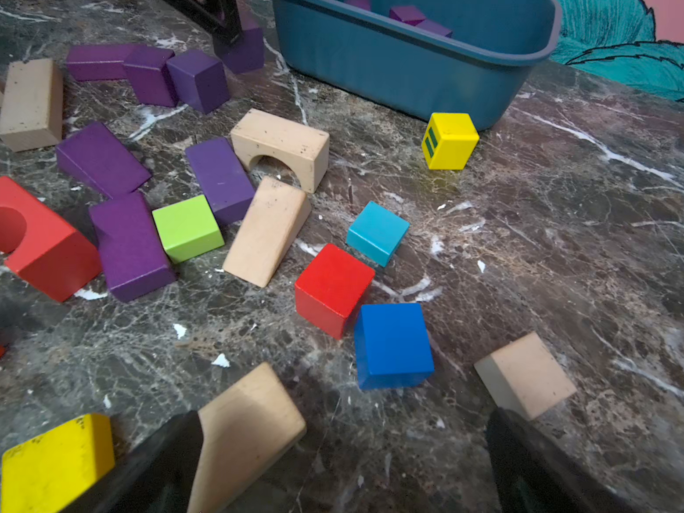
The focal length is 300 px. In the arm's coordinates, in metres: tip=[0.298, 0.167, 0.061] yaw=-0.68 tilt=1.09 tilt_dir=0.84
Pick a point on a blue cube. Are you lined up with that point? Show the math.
Blue cube: pixel (392, 346)
Going straight down, the gripper lands at: (330, 447)
Offset right in the picture ≈ 0.025 m
Offset up in the picture ≈ 0.033 m
Picture right, in the arm's axes = (cos(yaw), sin(yaw)) = (cos(-0.68), sin(-0.68)) = (0.778, -0.629)
Picture up, in the arm's axes = (-sin(yaw), cos(yaw)) = (0.629, 0.778)
Move = offset right × picture right + offset up × picture up = 0.025 × (0.778, -0.629) + 0.033 × (0.629, 0.778) = (0.040, 0.010) m
Target = tip + move = (0.298, 0.167) + (0.040, 0.010) = (0.338, 0.177) m
Distance to move = √(0.040² + 0.010²) = 0.041 m
Lined up (within 0.02 m)? 0.041 ≥ 0.02, so no
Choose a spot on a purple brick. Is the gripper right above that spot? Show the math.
Purple brick: pixel (243, 50)
Going straight down, the gripper lands at: (330, 447)
Offset right in the picture ≈ -0.081 m
Offset up in the picture ≈ 0.254 m
Picture right, in the arm's axes = (cos(yaw), sin(yaw)) = (cos(-0.68), sin(-0.68)) = (0.778, -0.629)
Picture up, in the arm's axes = (-sin(yaw), cos(yaw)) = (0.629, 0.778)
Move = offset right × picture right + offset up × picture up = -0.081 × (0.778, -0.629) + 0.254 × (0.629, 0.778) = (0.097, 0.249) m
Target = tip + move = (0.298, 0.167) + (0.097, 0.249) = (0.395, 0.416) m
Distance to move = √(0.097² + 0.249²) = 0.267 m
Lined up (within 0.02 m)? 0.267 ≥ 0.02, so no
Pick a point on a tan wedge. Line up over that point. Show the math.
Tan wedge: pixel (245, 428)
Going straight down, the gripper lands at: (330, 447)
Offset right in the picture ≈ -0.034 m
Offset up in the picture ≈ 0.002 m
Picture right, in the arm's axes = (cos(yaw), sin(yaw)) = (cos(-0.68), sin(-0.68)) = (0.778, -0.629)
Picture up, in the arm's axes = (-sin(yaw), cos(yaw)) = (0.629, 0.778)
Move = offset right × picture right + offset up × picture up = -0.034 × (0.778, -0.629) + 0.002 × (0.629, 0.778) = (-0.025, 0.023) m
Target = tip + move = (0.298, 0.167) + (-0.025, 0.023) = (0.273, 0.190) m
Distance to move = √((-0.025)² + 0.023²) = 0.034 m
Lined up already (within 0.02 m)? 0.034 ≥ 0.02, so no
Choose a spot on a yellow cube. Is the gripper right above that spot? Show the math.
Yellow cube: pixel (449, 140)
Going straight down, the gripper lands at: (330, 447)
Offset right in the picture ≈ 0.080 m
Offset up in the picture ≈ 0.176 m
Picture right, in the arm's axes = (cos(yaw), sin(yaw)) = (cos(-0.68), sin(-0.68)) = (0.778, -0.629)
Picture up, in the arm's axes = (-sin(yaw), cos(yaw)) = (0.629, 0.778)
Move = offset right × picture right + offset up × picture up = 0.080 × (0.778, -0.629) + 0.176 × (0.629, 0.778) = (0.173, 0.087) m
Target = tip + move = (0.298, 0.167) + (0.173, 0.087) = (0.471, 0.254) m
Distance to move = √(0.173² + 0.087²) = 0.194 m
Lined up (within 0.02 m)? 0.194 ≥ 0.02, so no
